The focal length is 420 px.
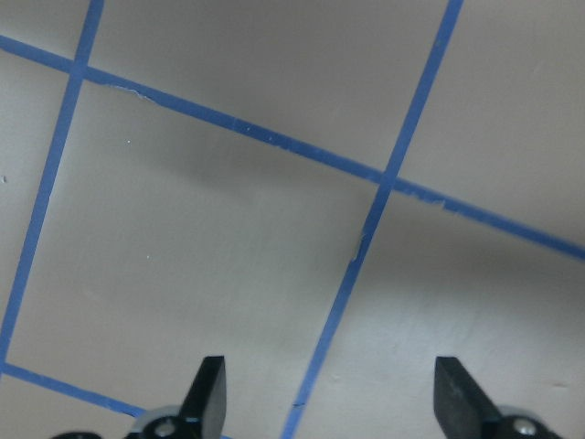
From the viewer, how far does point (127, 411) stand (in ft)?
1.119

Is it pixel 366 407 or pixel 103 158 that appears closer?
pixel 103 158

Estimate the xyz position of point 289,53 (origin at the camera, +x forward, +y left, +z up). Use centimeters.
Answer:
(30.4, 0.4, 12.0)

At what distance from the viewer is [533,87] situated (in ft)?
1.014

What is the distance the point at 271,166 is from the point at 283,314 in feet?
0.375

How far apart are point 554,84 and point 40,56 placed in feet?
1.221

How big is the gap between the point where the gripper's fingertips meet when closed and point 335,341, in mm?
180

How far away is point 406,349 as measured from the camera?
33.6 centimetres

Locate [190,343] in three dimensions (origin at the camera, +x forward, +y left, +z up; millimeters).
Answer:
(333, 82, -96)

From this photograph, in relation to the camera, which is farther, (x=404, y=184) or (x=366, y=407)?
(x=366, y=407)

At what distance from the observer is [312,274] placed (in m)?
0.327

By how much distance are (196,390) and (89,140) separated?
0.247 m

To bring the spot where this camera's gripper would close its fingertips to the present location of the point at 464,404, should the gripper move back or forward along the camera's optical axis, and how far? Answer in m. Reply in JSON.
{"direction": "back", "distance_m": 0.039}

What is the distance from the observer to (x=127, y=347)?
0.333 metres

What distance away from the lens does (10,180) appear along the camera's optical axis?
314 mm

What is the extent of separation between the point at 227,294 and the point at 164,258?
0.181ft

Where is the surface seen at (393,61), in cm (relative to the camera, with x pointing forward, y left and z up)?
(30.5, -7.1, 11.5)

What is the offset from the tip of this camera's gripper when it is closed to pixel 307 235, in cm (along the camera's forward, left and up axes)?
(16.2, 0.3, 4.7)

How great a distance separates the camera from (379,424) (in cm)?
34.5

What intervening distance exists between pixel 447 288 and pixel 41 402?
33.6cm

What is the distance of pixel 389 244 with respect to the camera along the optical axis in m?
0.324

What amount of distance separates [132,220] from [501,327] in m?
0.298

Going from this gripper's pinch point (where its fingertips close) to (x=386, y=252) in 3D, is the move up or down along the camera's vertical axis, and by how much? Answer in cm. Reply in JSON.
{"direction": "up", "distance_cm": 3.3}

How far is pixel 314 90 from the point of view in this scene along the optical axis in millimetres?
307

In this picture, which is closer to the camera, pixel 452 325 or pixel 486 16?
pixel 486 16
